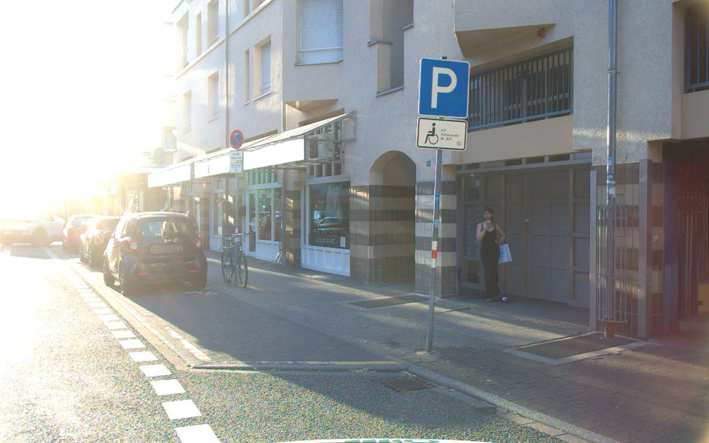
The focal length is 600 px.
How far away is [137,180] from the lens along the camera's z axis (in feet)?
120

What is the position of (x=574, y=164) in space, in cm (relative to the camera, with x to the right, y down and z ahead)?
(354, -84, 986)

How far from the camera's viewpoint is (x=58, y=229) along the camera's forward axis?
2858cm

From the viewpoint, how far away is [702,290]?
8198mm

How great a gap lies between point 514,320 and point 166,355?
4.73 metres

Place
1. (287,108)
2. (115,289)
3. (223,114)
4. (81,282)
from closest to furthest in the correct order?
(115,289), (81,282), (287,108), (223,114)

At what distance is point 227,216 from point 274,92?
5271mm

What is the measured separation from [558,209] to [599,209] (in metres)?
2.53

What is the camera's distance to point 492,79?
11.5 meters

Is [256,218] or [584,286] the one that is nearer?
[584,286]

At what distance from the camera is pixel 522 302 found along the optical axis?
10248mm

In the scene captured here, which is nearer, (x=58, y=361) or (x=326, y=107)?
(x=58, y=361)

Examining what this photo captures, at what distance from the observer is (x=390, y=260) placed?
43.7 ft

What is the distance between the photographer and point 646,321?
23.5 ft

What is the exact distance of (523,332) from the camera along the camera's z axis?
7.90 metres

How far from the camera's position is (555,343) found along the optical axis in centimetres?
716

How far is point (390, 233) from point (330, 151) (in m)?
2.30

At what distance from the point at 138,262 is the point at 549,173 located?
7809mm

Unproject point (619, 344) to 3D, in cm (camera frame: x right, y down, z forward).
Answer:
(306, 142, 703)

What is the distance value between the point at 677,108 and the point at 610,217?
1437 mm

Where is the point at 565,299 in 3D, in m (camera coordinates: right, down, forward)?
(3.46, 1.32, 10.07)

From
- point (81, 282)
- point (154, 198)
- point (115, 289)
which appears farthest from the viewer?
point (154, 198)
